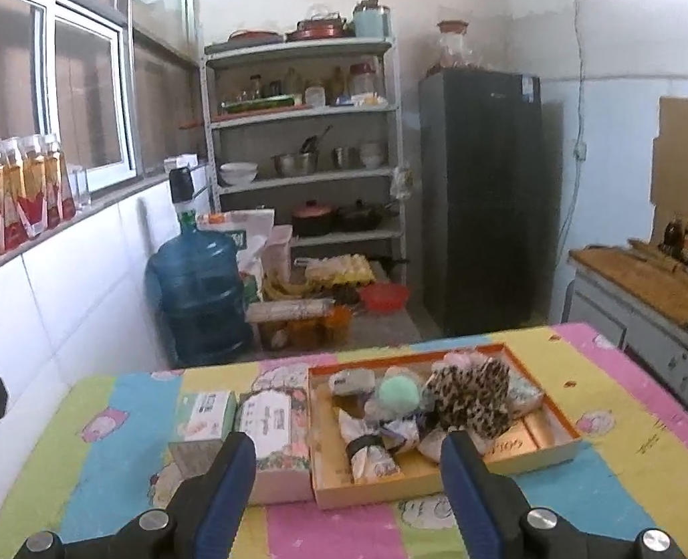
Q: The surface at (380,65) is how far from the camera?
A: Around 7.3 ft
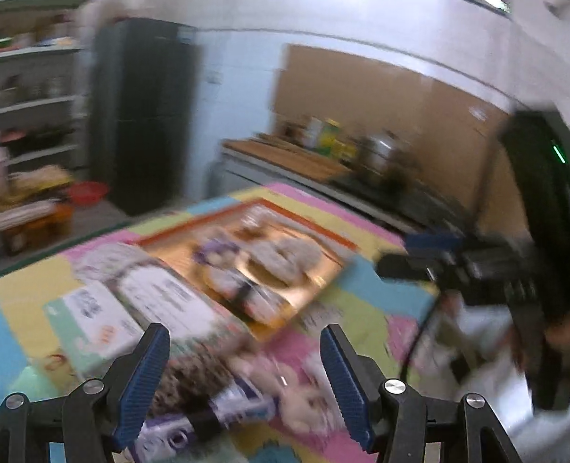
Q: The surface at (160,326) is how far from the camera?
A: Around 0.3 ft
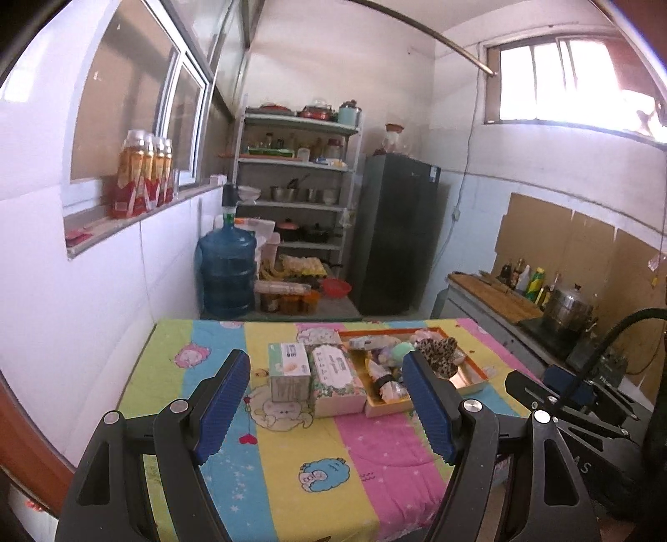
Q: The surface at (537,185) is how far from the camera?
A: Around 4.0 ft
